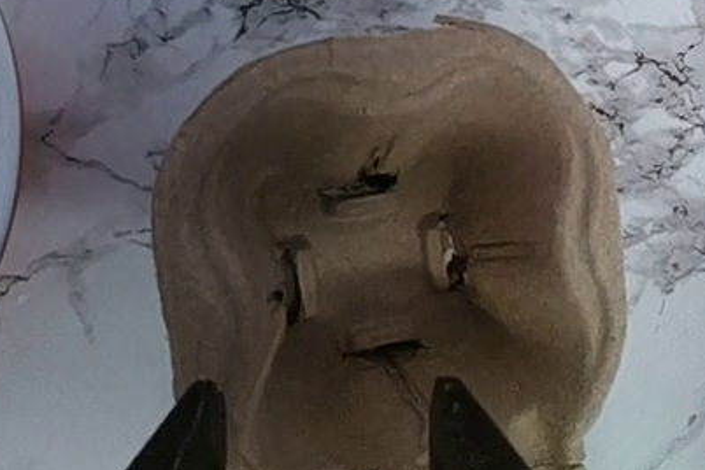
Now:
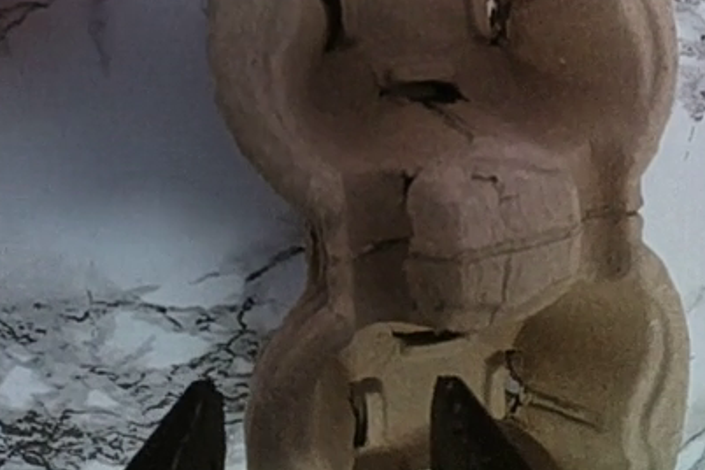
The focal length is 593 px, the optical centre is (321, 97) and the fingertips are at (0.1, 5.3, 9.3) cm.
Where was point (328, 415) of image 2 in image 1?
out of view
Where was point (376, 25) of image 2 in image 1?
[335, 296]
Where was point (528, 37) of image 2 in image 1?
[485, 292]
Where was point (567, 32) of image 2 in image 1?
[521, 296]
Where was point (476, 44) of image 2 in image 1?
[434, 295]
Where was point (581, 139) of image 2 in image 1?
[530, 402]
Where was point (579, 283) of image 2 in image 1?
out of view
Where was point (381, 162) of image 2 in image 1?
[341, 460]
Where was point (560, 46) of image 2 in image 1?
[514, 305]
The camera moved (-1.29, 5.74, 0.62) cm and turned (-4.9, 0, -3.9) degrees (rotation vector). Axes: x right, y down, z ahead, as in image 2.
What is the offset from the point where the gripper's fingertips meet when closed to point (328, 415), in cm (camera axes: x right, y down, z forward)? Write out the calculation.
In image 1: out of view, so can't triangulate
Depth by eye ≈ 10.4 cm
Right of the camera ≈ 0.1 cm
Down from the camera ≈ 6.2 cm
Offset = (right, down, depth) − fingertips = (0.1, 6.2, 10.4) − (0.1, 5.3, 9.3) = (0.0, 0.9, 1.1) cm
Is that point where the fingertips would close? maybe
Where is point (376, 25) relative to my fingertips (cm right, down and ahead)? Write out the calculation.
In image 1: (335, 296)
Lens distortion: small
Corrected for the turn = (335, 296) rotated by (4.9, 0, 3.9) degrees = (323, 242)
Parallax in y = 242 − 25 = 217 px
Pixels from centre = 242 − 97 = 145 px
Depth = (focal length × move down − pixels from centre × move ahead) / parallax = (593 × 5.74 − 145 × 0.62) / 217 = (3403.82 − 89.9) / 217 = 3313.92 / 217 = 15.3 cm
Right of the camera = (x − centre x) × depth / focal length = (376 − 321) × 15.3 / 593 = 1.4 cm
Down from the camera = (y − centre y) × depth / focal length = (25 − 97) × 15.3 / 593 = -1.9 cm
Offset = (right, down, depth) − fingertips = (1.4, -1.9, 15.3) − (0.1, 5.3, 9.3) = (1.3, -7.2, 6.0) cm
Is that point where the fingertips would close? no
